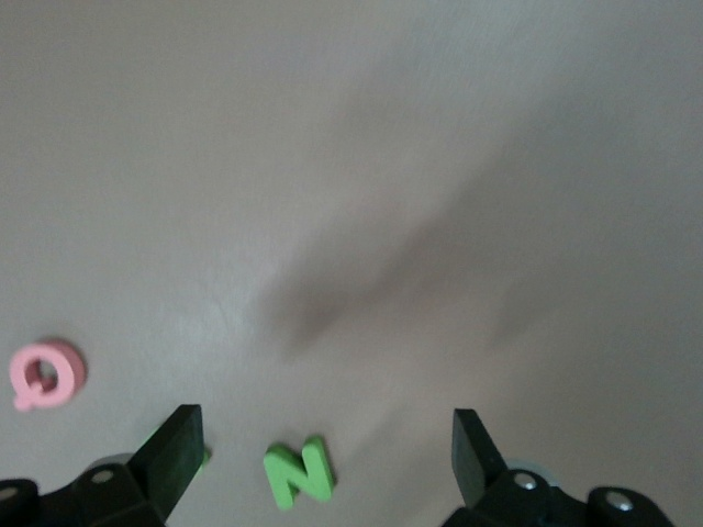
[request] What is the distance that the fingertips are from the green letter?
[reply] About 2.5 inches.
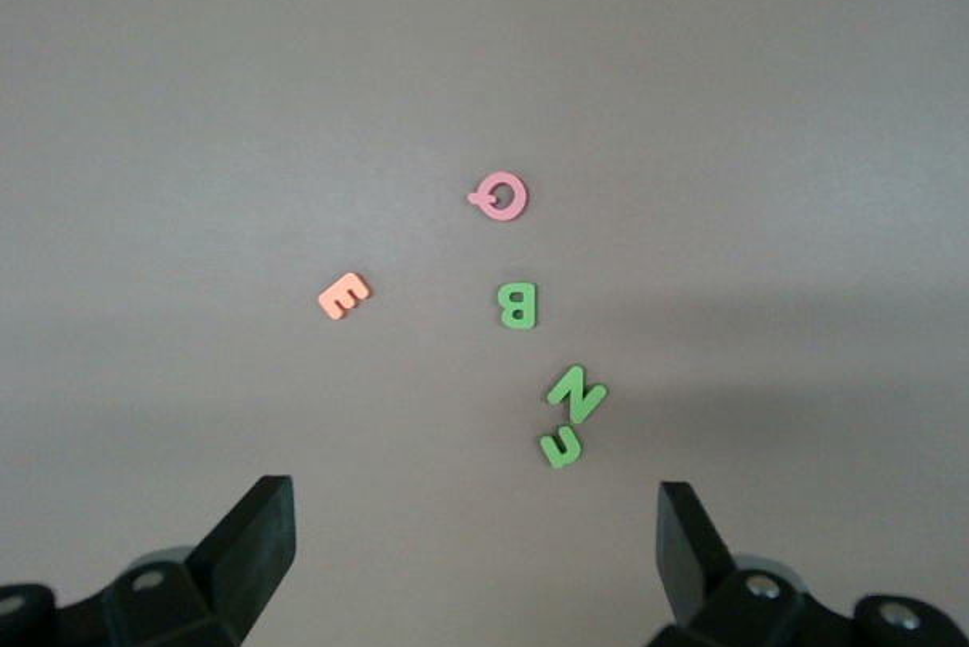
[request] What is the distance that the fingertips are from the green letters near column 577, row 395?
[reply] About 10.4 inches.
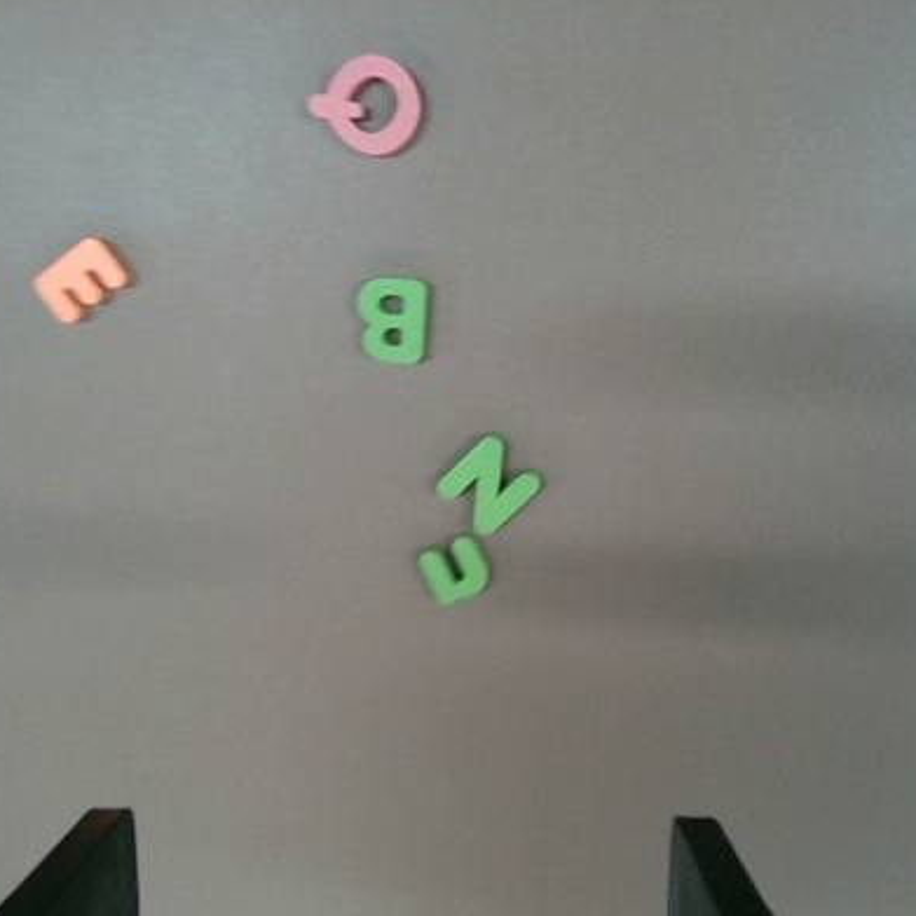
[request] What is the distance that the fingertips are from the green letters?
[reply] About 8.1 inches.
